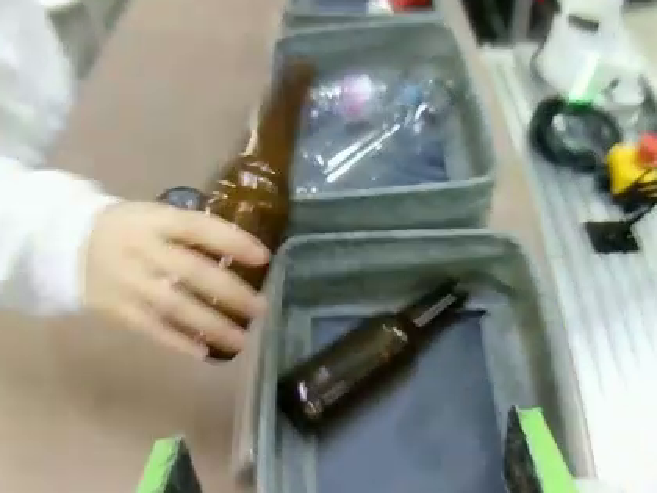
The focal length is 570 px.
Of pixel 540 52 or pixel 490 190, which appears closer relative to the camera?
pixel 490 190

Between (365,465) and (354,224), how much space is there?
212 mm

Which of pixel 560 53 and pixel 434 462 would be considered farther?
pixel 560 53

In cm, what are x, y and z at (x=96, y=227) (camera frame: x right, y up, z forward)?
(-14.7, 1.3, 34.0)

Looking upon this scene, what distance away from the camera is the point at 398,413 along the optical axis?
45.8cm

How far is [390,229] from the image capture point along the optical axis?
52.0 centimetres

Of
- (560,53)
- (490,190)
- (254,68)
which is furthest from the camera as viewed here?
(560,53)

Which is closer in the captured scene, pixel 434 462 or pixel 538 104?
pixel 434 462

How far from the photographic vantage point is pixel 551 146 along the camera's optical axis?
2.811 ft

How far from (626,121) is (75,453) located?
96.1 cm

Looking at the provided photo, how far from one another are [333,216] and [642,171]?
0.536m

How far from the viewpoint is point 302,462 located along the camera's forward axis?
430 mm

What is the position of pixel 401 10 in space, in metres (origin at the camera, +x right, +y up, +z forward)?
(0.113, 0.369, 0.830)

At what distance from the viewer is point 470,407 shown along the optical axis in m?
0.458

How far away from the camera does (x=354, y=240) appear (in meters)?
0.482

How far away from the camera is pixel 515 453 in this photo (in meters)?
0.126

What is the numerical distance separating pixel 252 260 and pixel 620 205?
0.681 metres

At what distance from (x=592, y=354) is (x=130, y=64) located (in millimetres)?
781

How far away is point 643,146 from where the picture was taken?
0.751 m

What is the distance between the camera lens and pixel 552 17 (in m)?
0.901

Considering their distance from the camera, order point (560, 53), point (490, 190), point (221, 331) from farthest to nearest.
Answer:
point (560, 53), point (490, 190), point (221, 331)

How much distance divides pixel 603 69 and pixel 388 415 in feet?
2.498

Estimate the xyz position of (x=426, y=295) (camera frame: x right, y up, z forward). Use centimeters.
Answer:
(9.1, -4.4, 51.9)
